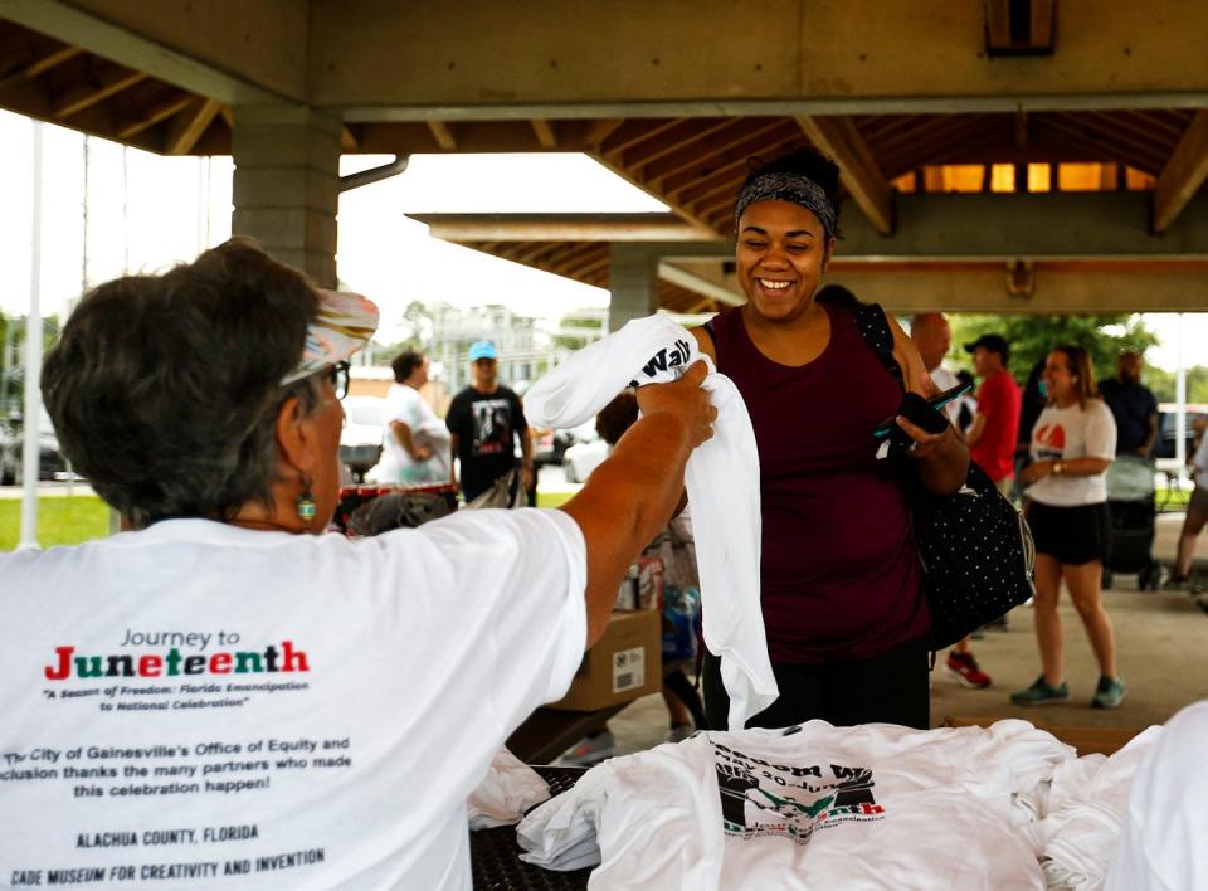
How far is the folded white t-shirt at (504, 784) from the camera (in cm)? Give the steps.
Edges: (525, 763), (473, 830)
True size ≈ 12.8 cm
Size in pixels = √((525 − 473)² + (830 − 763)²) = 85 px
Focal length ≈ 1360 px
Depth = focal length × true size / size in pixels = 1360 × 12.8 / 85 = 204.8 cm
